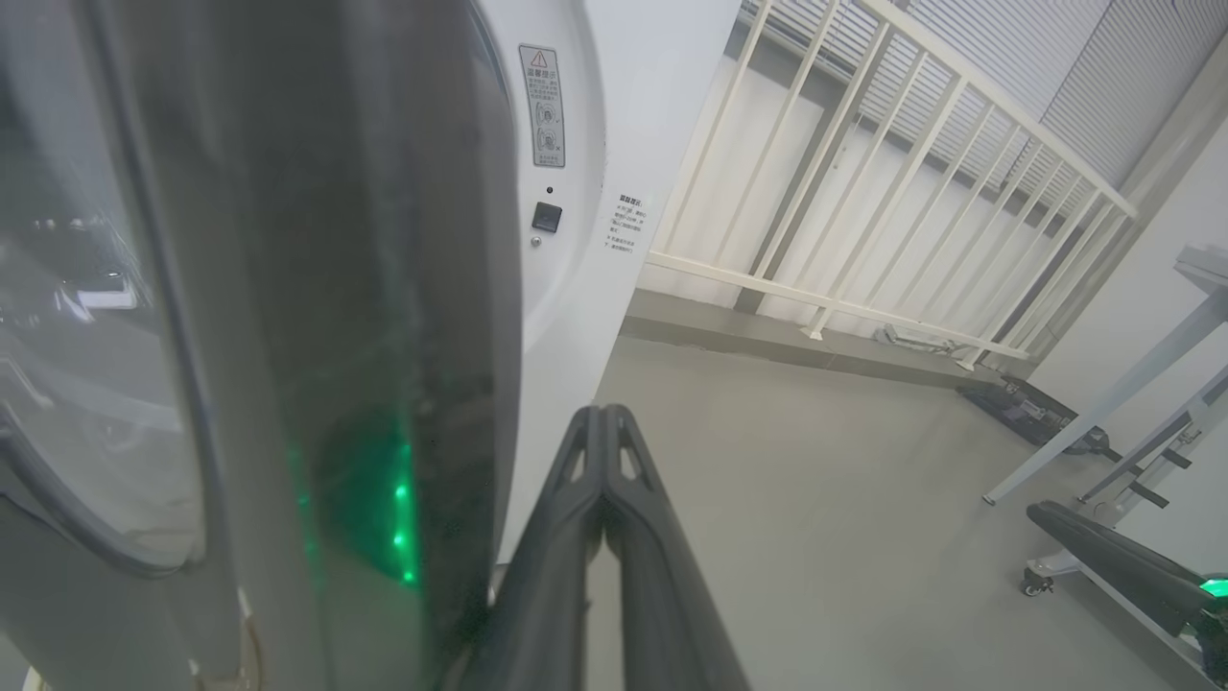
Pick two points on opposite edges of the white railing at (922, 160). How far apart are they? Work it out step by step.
Real span ≈ 80.6 cm
Endpoints: (853, 316), (967, 61)
Apparent span = √((967 − 853)² + (316 − 61)²) = 279 px
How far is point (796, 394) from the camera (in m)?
1.410
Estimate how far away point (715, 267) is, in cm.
149.5
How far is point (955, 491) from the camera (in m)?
1.203
